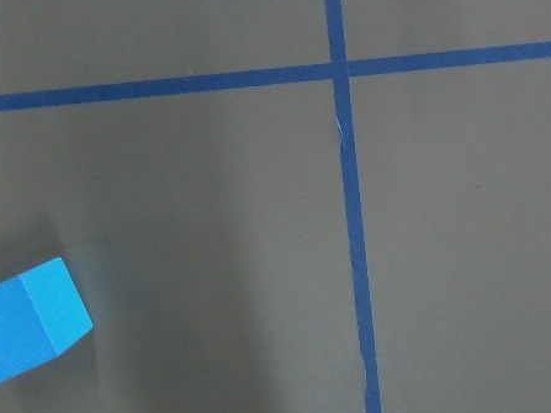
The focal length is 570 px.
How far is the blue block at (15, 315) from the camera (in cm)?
31.4
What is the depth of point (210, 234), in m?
0.363
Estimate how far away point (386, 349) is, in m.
0.370
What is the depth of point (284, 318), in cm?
36.7
